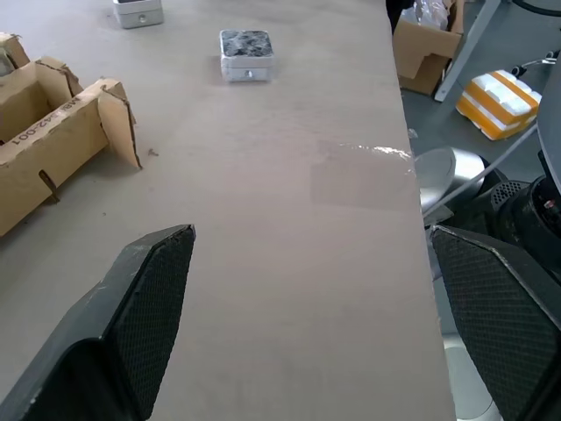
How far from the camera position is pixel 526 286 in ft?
0.215

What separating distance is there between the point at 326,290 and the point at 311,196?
60 millimetres

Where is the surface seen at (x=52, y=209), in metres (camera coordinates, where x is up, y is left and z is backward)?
(0.003, 0.126, -0.190)

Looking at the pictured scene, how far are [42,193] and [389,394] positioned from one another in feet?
0.639

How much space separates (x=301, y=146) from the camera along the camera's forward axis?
0.231 metres

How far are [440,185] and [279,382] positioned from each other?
30.7cm

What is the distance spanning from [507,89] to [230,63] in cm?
139.1

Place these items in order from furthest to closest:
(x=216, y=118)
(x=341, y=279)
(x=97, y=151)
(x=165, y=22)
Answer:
(x=165, y=22) > (x=216, y=118) > (x=97, y=151) > (x=341, y=279)

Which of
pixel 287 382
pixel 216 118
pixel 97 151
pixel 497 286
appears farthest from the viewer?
pixel 216 118

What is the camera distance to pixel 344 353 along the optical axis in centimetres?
15.7

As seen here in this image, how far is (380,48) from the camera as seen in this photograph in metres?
0.306

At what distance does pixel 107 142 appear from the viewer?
20.8 cm

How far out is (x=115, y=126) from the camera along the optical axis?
0.643 ft

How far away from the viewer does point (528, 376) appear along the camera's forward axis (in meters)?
0.064

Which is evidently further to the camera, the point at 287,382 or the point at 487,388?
the point at 287,382

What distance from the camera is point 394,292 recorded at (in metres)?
0.177

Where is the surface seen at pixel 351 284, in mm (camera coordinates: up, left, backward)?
(-36, -37, -177)

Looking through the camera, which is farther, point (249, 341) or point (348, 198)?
point (348, 198)

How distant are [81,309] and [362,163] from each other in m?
0.195

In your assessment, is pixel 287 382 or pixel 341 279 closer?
pixel 287 382

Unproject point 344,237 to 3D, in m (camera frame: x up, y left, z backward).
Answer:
(-0.013, -0.036, -0.194)

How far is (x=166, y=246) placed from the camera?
8.1cm

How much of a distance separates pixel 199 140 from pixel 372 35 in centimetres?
20.3
